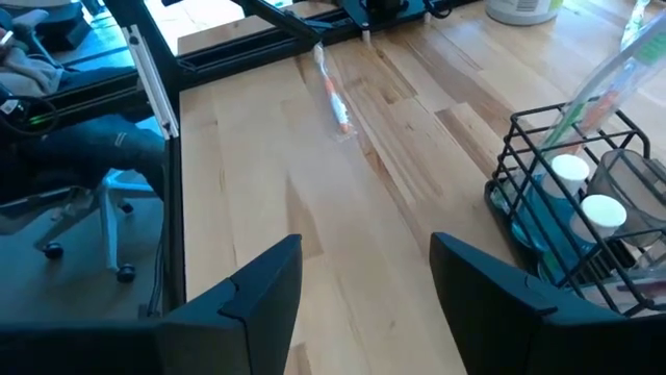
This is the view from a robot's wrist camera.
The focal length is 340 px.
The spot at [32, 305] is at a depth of 1.28 meters.
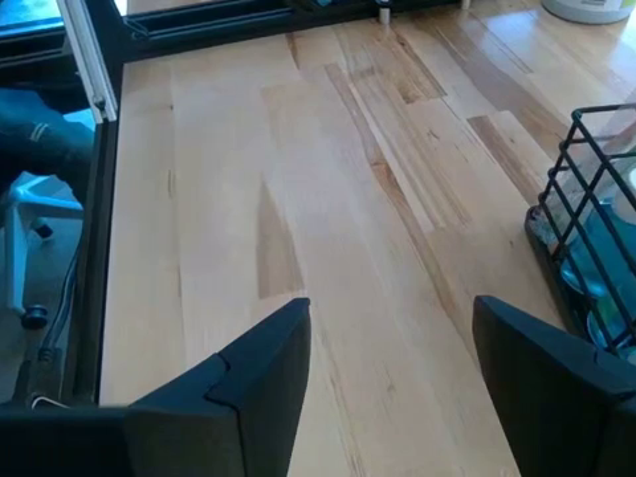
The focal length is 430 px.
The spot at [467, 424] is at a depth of 0.23 meters.
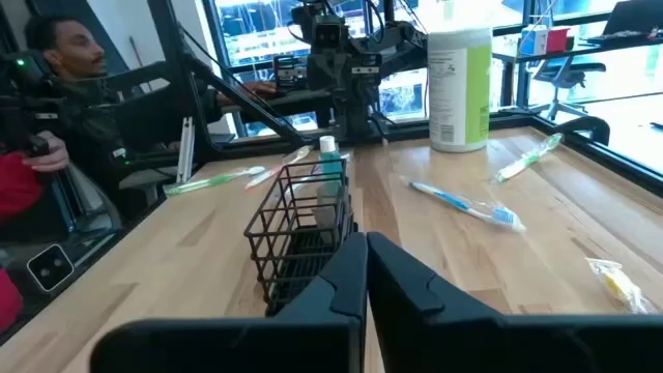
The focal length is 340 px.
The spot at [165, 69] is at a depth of 0.76 meters.
